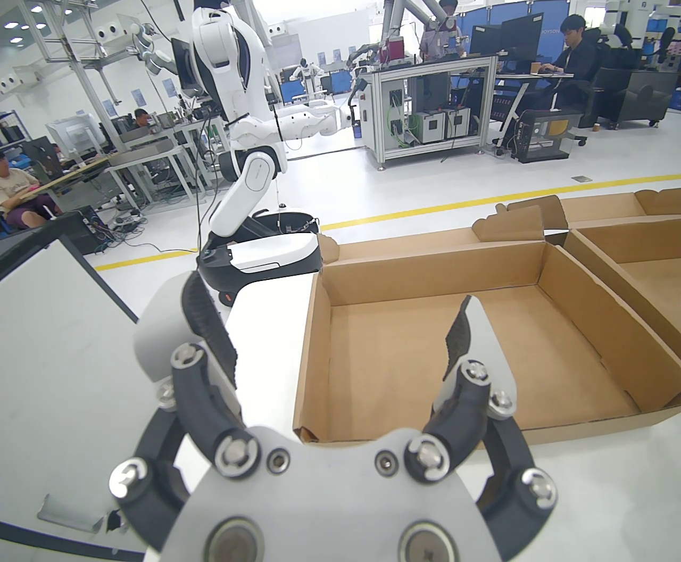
Operator: So how far is the surface at (x=514, y=41) from the surface at (x=128, y=49) (meters)?
Robot: 4.11
Operator: Does the surface at (x=283, y=183) lie farther from the camera than the surface at (x=64, y=107)?
Robot: no
Operator: Tell me how far it is between the surface at (x=271, y=322) and the surface at (x=283, y=183). Measure in meters.
Robot: 3.04
Operator: How much distance lies between the surface at (x=209, y=34) and the surface at (x=96, y=400), point to point (meters)?
Robot: 1.10
Operator: Between the surface at (x=514, y=41) and the surface at (x=96, y=400), which is at greater depth?
Robot: surface at (x=514, y=41)
Operator: Can you tell me which is farther away, the surface at (x=209, y=34) or the surface at (x=128, y=49)?
Robot: surface at (x=128, y=49)
